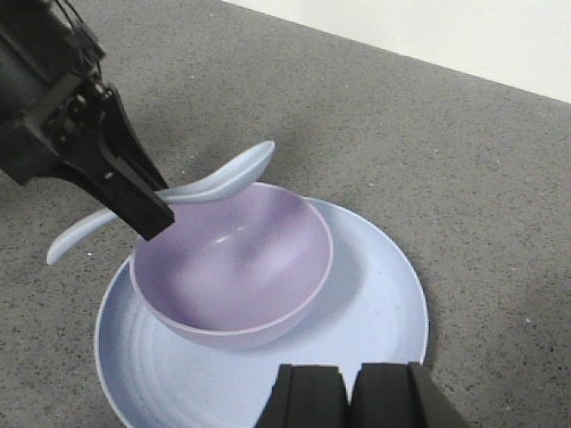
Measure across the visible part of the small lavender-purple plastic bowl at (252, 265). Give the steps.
Actual size: about 12.7 cm
Edge pixels: (139, 296), (332, 244)
Size in pixels = sqrt((332 - 139)^2 + (296 - 244)^2) = 200 px
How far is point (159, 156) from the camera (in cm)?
51.9
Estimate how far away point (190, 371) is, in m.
0.375
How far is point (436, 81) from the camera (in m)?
0.625
